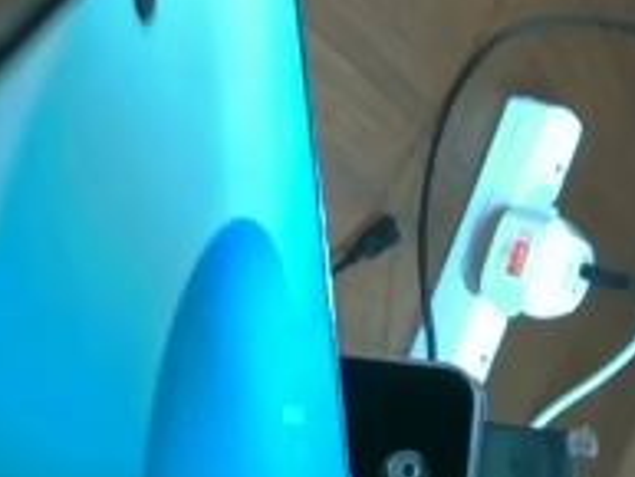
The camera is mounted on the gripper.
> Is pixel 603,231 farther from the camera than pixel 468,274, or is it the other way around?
pixel 603,231
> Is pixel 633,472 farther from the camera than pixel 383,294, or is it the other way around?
pixel 633,472
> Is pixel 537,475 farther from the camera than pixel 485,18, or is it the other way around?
pixel 485,18
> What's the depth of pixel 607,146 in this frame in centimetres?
approx. 69.0 cm
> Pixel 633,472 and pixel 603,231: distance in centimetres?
approx. 27.8 cm
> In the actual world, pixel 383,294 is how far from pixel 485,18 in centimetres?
approx. 13.9 cm
